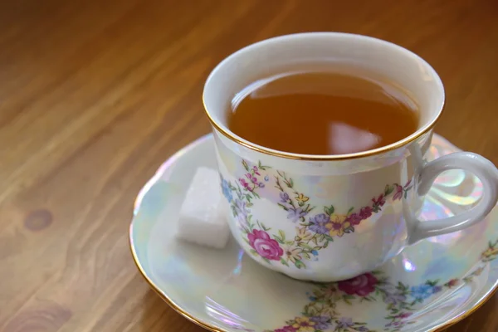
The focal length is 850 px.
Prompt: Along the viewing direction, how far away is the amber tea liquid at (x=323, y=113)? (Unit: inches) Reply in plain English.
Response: From the viewpoint of this photo, the amber tea liquid at (x=323, y=113) is 10.8 inches away.

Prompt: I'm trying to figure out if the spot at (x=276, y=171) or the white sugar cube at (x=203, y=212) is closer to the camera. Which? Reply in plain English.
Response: From the camera's viewpoint, the closer of the spot at (x=276, y=171) and the white sugar cube at (x=203, y=212) is the spot at (x=276, y=171).

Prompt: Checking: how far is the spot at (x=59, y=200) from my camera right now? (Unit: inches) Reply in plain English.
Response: Looking through the camera, the spot at (x=59, y=200) is about 12.3 inches away.

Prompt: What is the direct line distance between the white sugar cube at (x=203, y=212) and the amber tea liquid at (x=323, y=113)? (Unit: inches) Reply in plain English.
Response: From the white sugar cube at (x=203, y=212) to the amber tea liquid at (x=323, y=113) it is 2.1 inches.

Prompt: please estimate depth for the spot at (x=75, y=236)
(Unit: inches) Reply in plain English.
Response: The distance between the lens and the spot at (x=75, y=236) is 11.7 inches.

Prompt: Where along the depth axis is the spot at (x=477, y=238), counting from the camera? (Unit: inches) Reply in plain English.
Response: The image puts the spot at (x=477, y=238) at a depth of 11.0 inches.

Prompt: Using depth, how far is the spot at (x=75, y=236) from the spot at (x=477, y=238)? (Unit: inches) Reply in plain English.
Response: Measured point to point, the spot at (x=75, y=236) and the spot at (x=477, y=238) are 5.4 inches apart.

